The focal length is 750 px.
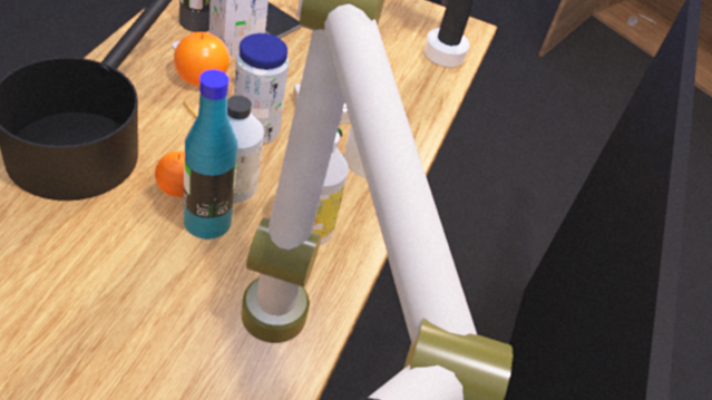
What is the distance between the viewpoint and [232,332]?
854 mm

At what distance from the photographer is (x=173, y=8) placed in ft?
4.102

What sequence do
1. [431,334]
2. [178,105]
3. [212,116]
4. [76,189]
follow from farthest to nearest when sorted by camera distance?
[178,105] > [76,189] > [212,116] > [431,334]

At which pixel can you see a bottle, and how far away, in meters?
[210,162], 0.838 meters

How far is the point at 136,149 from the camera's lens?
98.2 cm

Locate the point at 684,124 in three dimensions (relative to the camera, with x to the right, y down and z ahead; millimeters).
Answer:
(430, -99, 965)

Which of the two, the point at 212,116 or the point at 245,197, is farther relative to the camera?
the point at 245,197

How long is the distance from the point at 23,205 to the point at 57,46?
1.390 m

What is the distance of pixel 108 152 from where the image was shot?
912 mm

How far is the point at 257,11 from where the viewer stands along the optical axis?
1.148 meters

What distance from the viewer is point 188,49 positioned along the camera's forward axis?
3.528 ft

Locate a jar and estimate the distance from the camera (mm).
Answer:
(263, 79), 972 mm

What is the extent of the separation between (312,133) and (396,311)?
109.1cm

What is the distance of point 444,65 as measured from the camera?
1.264 meters

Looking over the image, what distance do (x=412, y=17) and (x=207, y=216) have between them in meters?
0.641

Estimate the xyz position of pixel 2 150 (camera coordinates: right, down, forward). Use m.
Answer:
(-0.426, -0.059, 0.912)

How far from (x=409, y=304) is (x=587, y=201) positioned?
3.239ft

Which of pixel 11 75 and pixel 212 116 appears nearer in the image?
pixel 212 116

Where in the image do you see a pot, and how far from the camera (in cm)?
[72,117], 103.3 cm

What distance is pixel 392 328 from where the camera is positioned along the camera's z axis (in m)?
1.701
